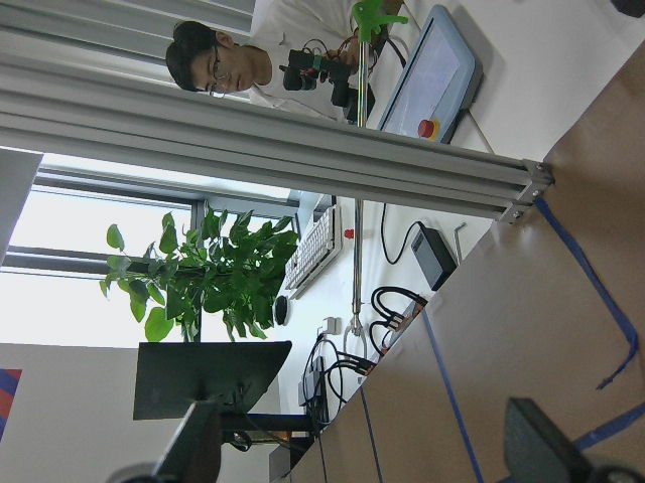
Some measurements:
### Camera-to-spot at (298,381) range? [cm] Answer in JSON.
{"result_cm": 140.8}

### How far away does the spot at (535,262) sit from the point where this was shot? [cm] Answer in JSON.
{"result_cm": 46.9}

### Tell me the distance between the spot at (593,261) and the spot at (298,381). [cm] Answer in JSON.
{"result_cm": 112.4}

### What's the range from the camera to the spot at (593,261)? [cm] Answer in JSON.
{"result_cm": 40.7}

